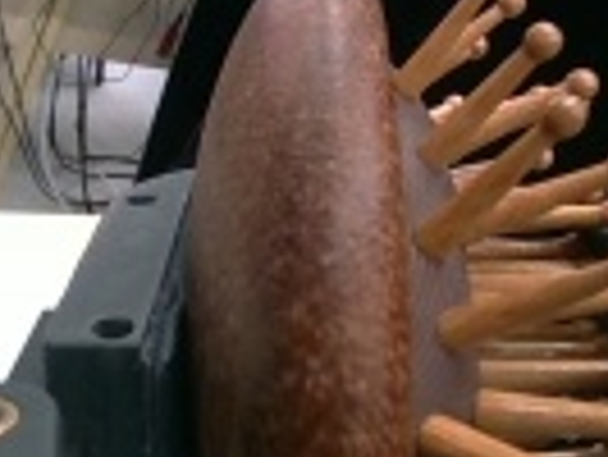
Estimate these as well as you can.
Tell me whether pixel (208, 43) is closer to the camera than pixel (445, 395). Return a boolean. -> false
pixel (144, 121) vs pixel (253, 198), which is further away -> pixel (144, 121)
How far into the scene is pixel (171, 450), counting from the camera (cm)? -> 8.7
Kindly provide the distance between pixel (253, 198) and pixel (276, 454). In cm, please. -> 2.1
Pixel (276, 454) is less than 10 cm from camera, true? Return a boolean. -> true
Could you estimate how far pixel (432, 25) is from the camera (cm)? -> 157.9
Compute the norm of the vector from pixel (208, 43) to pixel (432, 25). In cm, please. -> 35.9
